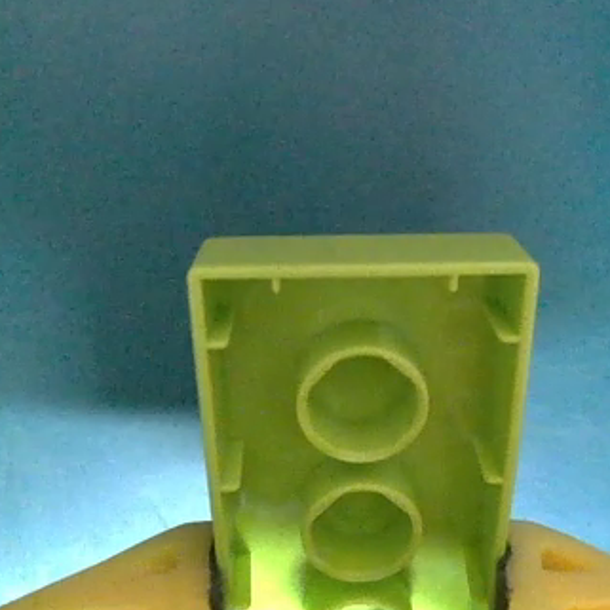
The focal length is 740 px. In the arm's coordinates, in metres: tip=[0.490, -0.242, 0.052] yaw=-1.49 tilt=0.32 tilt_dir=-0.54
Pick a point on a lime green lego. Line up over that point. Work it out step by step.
Lime green lego: at (363, 360)
Spot straight below the gripper: (357, 564)
Gap right in the picture ~ -0.001 m
Gap up in the picture ~ 0.028 m
Picture right, in the arm's axes = (cos(yaw), sin(yaw)) = (cos(-1.49), sin(-1.49)) = (0.081, -0.997)
Picture up, in the arm's axes = (-sin(yaw), cos(yaw)) = (0.997, 0.081)
Move = gap right * picture right + gap up * picture up = -0.001 * (0.081, -0.997) + 0.028 * (0.997, 0.081) = (0.028, 0.003) m
Goal = tip + move = (0.490, -0.242) + (0.028, 0.003) = (0.518, -0.239) m
Length of the move = sqrt(0.028**2 + 0.003**2) = 0.028 m
Lined up before the move (within 0.02 m)? 0.028 >= 0.02, so no
